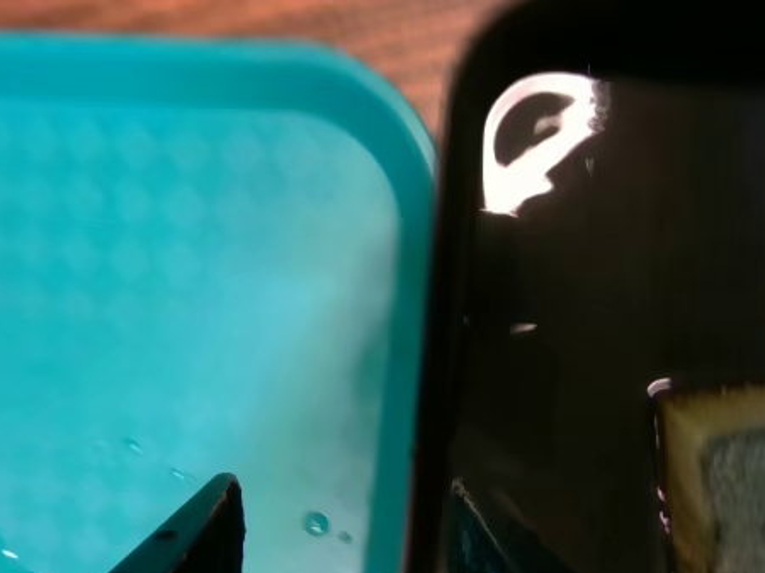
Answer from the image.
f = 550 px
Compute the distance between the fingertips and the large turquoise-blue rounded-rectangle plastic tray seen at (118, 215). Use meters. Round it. 0.12 meters
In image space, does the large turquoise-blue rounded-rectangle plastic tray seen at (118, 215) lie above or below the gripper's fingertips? above
